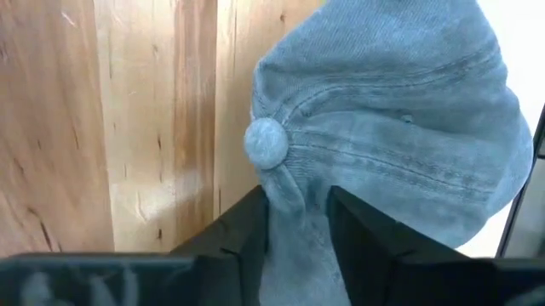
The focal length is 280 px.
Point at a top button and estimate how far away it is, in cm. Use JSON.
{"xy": [265, 142], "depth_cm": 9.4}
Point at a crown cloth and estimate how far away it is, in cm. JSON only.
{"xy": [298, 223], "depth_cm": 10.0}
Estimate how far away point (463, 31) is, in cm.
9.9
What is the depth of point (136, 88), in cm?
11.1
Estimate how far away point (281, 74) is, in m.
0.099
